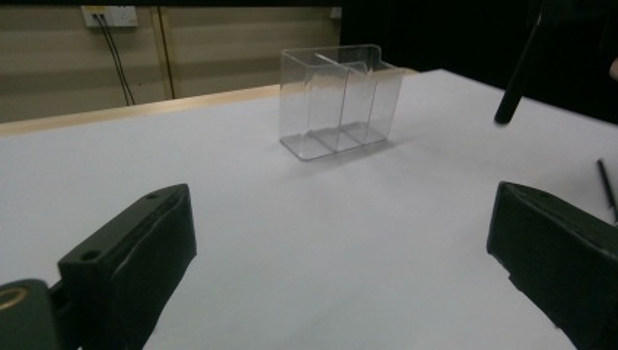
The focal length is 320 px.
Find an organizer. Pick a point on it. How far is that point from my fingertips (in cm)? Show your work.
Where the fingertips would meet: pixel (336, 196), depth: about 11.4 cm
Organizer: pixel (340, 83), depth: about 30.1 cm
Ahead = object depth - fingertip depth = 30.1 - 11.4 = 18.7 cm
Right of the fingertips: about 2.0 cm
Down from the fingertips: about -9.4 cm
Total distance = sqrt(ahead^2 + right^2 + down^2) = sqrt(18.7^2 + 2.0^2 + (-9.4)^2) = 21.0 cm
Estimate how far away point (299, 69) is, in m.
0.292
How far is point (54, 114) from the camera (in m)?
1.202
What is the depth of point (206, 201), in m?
0.269
